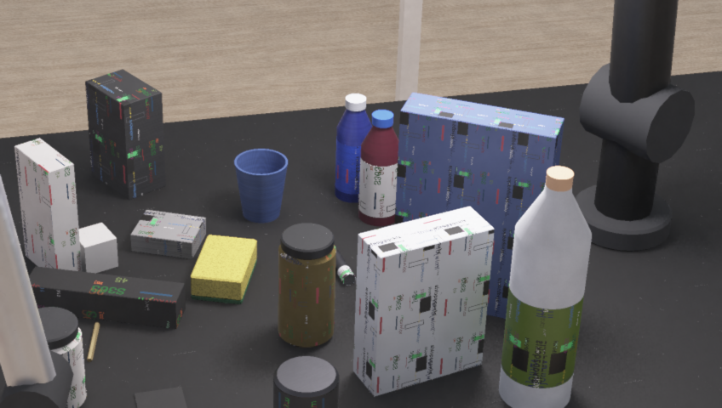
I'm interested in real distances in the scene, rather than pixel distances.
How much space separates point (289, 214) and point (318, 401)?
564mm

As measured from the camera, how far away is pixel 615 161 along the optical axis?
6.730ft

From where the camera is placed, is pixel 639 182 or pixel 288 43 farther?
pixel 288 43

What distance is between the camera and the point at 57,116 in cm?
380.1

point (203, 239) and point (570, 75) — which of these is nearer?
point (203, 239)

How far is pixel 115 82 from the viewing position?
214.1 centimetres

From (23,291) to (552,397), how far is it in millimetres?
653

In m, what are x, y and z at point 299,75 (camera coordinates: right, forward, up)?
(-0.171, 4.055, 0.356)

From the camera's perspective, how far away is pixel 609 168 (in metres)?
2.066

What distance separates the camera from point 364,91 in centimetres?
398.3

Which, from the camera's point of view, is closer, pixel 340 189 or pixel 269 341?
pixel 269 341

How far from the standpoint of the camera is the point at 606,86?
202.3cm

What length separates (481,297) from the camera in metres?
1.789

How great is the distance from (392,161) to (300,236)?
0.303 meters

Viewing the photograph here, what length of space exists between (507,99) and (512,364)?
0.827 metres

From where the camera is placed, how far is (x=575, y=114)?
2.446 meters

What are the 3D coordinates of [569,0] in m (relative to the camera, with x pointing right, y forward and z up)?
(0.648, 4.568, 0.635)
